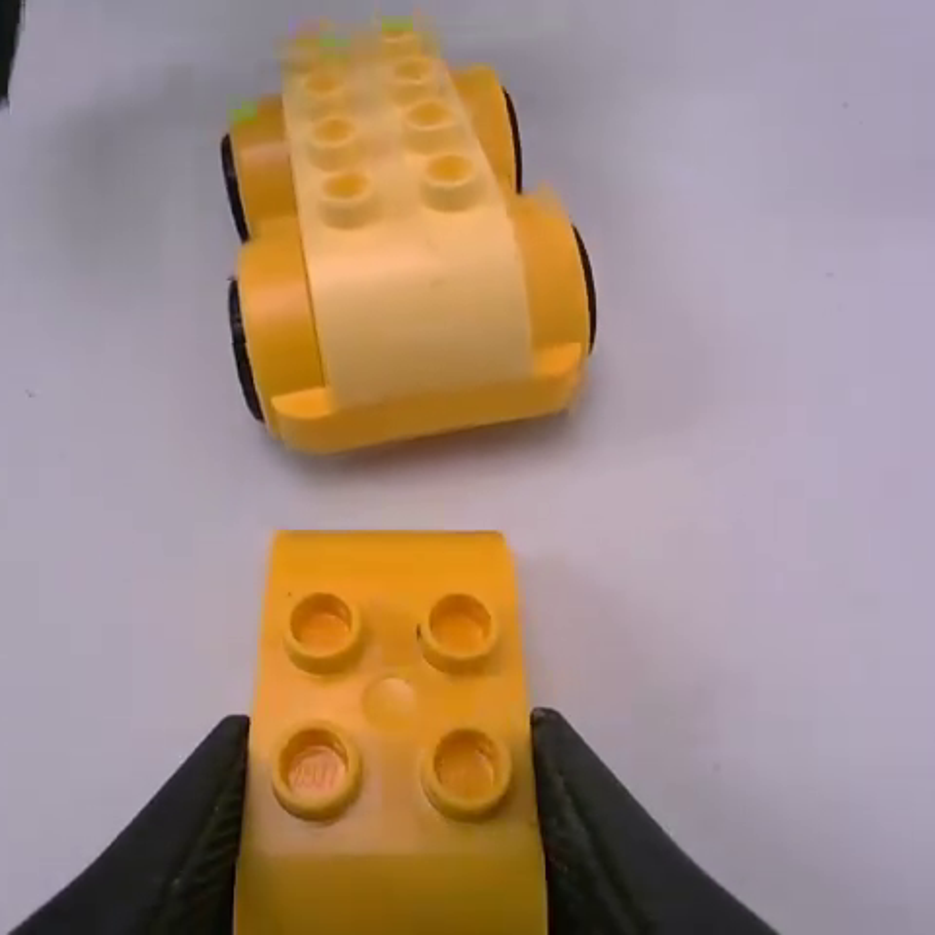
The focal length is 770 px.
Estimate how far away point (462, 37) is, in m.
0.23
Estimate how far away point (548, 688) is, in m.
0.11
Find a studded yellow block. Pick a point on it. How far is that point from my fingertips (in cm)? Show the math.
Where the fingertips would meet: at (389, 756), depth: about 9.5 cm
Studded yellow block: at (392, 809), depth: about 7.9 cm
Forward = object depth - fingertip depth = 7.9 - 9.5 = -1.6 cm
Right of the fingertips: about 0.0 cm
Down from the fingertips: about 0.0 cm
Straight-line distance = sqrt(forward^2 + right^2 + down^2) = sqrt((-1.6)^2 + 0.0^2 + 0.0^2) = 1.6 cm
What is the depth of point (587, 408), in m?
0.14
